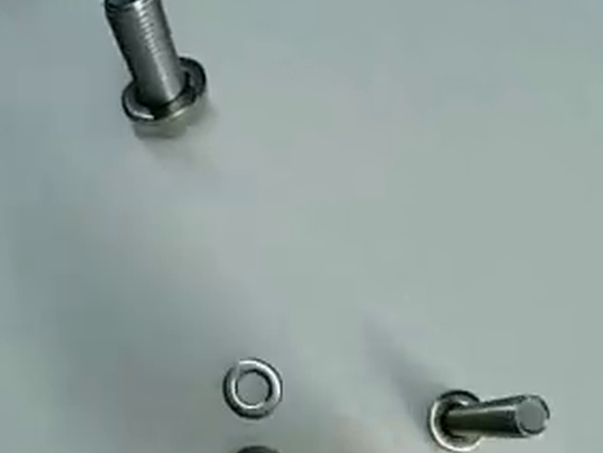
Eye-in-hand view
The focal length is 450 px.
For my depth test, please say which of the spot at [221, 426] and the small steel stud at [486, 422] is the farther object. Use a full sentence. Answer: Between the small steel stud at [486, 422] and the spot at [221, 426], the one that lies farther from the camera is the spot at [221, 426].
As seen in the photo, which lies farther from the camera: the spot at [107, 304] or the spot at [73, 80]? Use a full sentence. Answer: Seen from the camera, of the spot at [107, 304] and the spot at [73, 80] the further one is the spot at [73, 80].
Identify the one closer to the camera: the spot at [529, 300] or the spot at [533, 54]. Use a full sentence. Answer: In the depth comparison of the spot at [529, 300] and the spot at [533, 54], the closer one is the spot at [529, 300].
